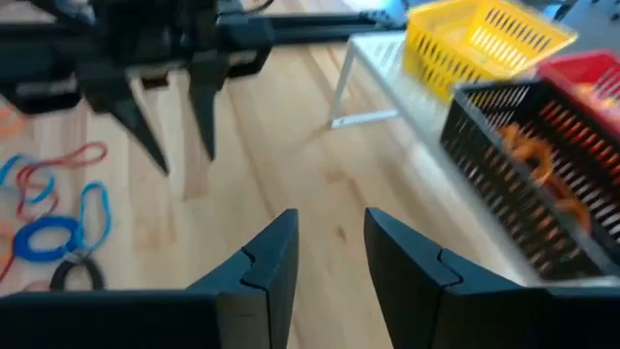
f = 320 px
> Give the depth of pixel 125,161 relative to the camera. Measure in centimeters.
36.9
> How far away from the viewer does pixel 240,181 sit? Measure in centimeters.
37.9
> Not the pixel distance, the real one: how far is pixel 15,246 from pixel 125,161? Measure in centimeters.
12.7
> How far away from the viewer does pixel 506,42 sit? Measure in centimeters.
36.0
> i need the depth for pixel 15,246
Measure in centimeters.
29.3
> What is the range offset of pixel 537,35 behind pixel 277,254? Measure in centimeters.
26.6
